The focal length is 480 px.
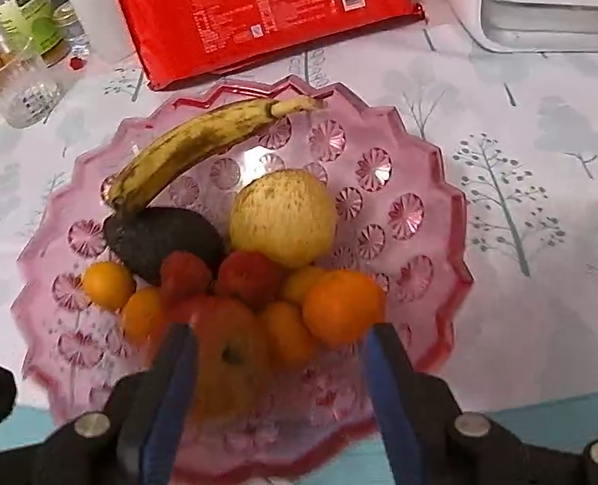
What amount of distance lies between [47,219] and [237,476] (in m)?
0.214

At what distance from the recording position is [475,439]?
7.7cm

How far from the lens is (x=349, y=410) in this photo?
0.210 m

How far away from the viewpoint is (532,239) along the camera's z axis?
305mm

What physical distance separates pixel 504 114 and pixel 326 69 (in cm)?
17.5

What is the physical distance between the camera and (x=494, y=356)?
26.8 cm

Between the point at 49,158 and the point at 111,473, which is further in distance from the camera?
the point at 49,158

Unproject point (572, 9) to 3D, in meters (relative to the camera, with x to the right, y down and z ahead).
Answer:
(0.268, -0.219, 0.358)

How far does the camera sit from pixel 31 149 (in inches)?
17.41

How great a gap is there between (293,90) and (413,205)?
122 millimetres

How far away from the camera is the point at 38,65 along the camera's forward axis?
441mm

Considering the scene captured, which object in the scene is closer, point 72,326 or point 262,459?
point 262,459

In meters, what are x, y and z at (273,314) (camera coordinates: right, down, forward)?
(-0.014, 0.040, 0.257)

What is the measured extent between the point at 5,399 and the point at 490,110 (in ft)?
1.308

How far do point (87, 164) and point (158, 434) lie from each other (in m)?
0.281

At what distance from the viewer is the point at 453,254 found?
0.239 metres

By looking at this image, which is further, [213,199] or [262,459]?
[213,199]

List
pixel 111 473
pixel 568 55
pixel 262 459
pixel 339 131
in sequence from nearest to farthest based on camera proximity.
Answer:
pixel 111 473
pixel 262 459
pixel 339 131
pixel 568 55

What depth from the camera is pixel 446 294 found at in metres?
0.225

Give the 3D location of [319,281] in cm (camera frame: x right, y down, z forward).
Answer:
(1.1, 2.1, 25.5)

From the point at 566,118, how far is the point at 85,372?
0.420 metres

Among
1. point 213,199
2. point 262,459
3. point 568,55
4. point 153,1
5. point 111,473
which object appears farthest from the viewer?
point 568,55

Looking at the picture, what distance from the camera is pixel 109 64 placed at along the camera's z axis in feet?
1.656
